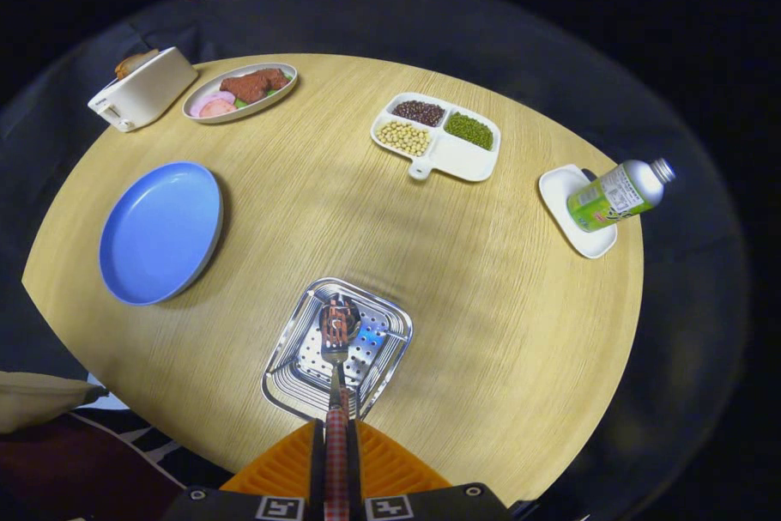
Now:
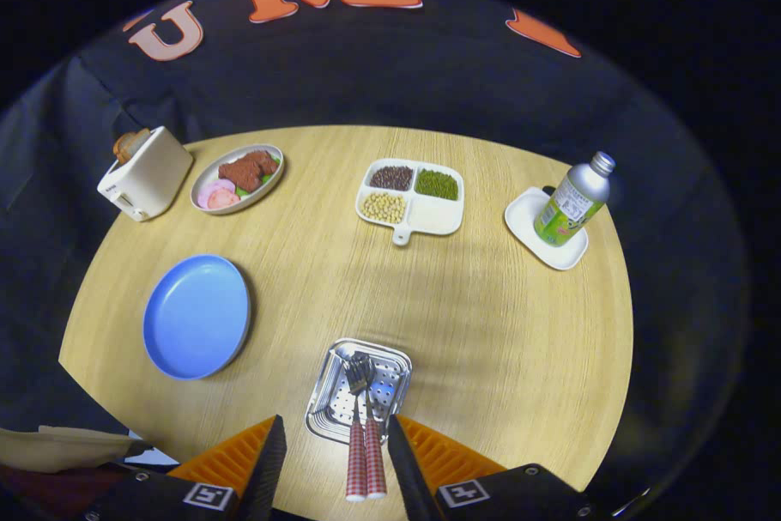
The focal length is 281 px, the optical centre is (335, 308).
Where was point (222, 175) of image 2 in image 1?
[224, 88]
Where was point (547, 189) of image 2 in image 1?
[586, 172]
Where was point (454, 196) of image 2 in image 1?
[488, 145]
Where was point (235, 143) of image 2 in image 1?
[248, 62]
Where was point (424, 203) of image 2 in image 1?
[452, 144]
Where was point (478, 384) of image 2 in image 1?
[472, 360]
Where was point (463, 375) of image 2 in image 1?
[458, 346]
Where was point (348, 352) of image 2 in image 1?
[329, 293]
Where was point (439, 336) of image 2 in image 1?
[440, 294]
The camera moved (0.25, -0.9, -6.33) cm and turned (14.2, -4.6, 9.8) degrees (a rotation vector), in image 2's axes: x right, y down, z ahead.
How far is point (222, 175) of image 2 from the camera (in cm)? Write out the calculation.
Match in image 1: (224, 88)
Lens distortion: too large to triangulate
Depth by eye ≈ 46.6 cm
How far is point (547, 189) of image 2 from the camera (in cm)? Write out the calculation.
Match in image 1: (586, 172)
Lens distortion: too large to triangulate
Depth by eye ≈ 34.3 cm
